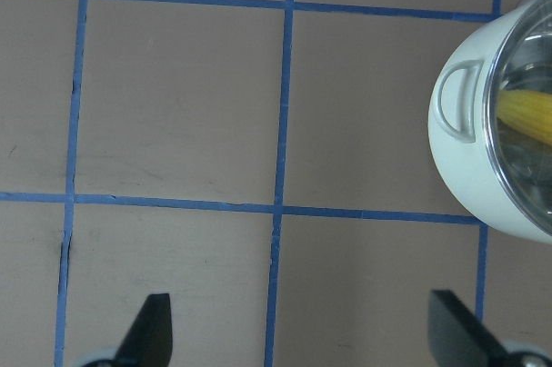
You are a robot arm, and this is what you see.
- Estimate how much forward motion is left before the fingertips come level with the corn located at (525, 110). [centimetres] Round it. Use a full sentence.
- Counting only the direction the gripper points, the corn located at (525, 110) is ahead of the jaw tips by 26 cm.
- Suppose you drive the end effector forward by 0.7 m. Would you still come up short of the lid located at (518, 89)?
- No
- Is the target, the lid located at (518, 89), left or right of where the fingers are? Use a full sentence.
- To reach the lid located at (518, 89), the hand has to go right.
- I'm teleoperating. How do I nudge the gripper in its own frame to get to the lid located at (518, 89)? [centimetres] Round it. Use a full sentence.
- Using the gripper's own axes, the move from the fingertips to the lid located at (518, 89) is 25 cm right, 9 cm up and 29 cm forward.
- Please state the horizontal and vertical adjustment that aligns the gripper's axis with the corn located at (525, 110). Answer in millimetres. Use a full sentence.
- To center the corn located at (525, 110) on the tool axis, the gripper moves 242 mm right and 70 mm up.
